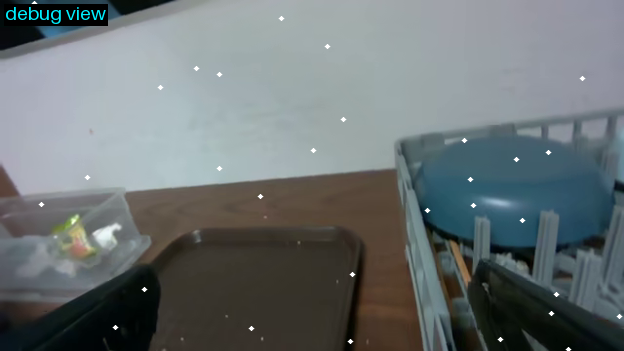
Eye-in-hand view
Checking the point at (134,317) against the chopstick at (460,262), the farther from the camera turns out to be the chopstick at (460,262).
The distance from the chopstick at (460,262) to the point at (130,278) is 328 mm.
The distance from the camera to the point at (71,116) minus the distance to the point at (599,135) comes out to 301 mm.
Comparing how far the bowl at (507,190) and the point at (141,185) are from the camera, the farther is the point at (141,185).
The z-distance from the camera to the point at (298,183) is 638 mm.
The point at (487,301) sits 84 mm from the camera.
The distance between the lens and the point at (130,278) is 80 mm.
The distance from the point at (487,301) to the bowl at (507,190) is 256 mm.
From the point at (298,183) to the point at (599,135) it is 475 mm.
